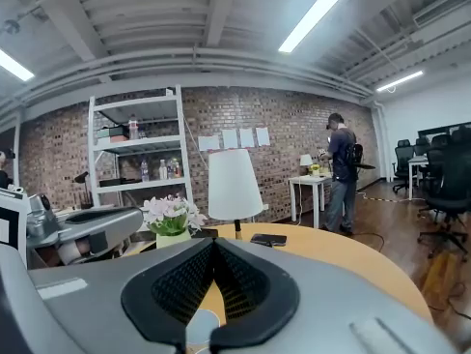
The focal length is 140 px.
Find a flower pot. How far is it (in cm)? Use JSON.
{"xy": [164, 241], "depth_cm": 41.9}
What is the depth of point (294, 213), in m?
2.194
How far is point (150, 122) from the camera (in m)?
1.841
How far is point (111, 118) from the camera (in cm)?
153.4
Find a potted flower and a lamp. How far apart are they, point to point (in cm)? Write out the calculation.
Potted flower: pixel (170, 216), depth ≈ 43.4 cm
Lamp: pixel (235, 198), depth ≈ 34.2 cm
Difference in the image plane ≈ 20.4 cm
Depth difference = 43.4 − 34.2 = 9.2 cm
Distance = √(difference in the image plane² + depth difference²) = √(20.4² + 9.2²) = 22.4 cm
